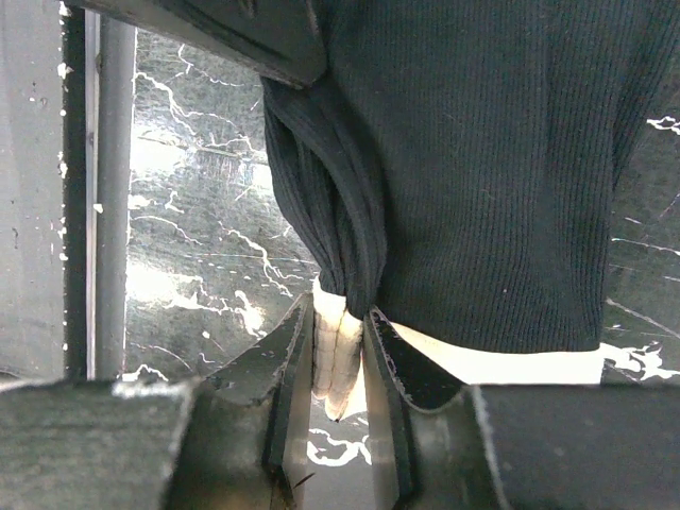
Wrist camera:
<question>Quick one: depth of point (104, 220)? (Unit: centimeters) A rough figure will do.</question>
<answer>The depth is 23 cm.</answer>
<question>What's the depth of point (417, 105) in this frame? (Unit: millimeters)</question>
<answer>The depth is 144 mm.</answer>
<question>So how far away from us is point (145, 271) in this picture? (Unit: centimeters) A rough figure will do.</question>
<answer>22 cm or so.</answer>
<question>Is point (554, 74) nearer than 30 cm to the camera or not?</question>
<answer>yes</answer>
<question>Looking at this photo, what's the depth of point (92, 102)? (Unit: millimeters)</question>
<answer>I'd estimate 215 mm.</answer>
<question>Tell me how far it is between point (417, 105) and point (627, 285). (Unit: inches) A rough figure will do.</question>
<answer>About 4 in apart.</answer>
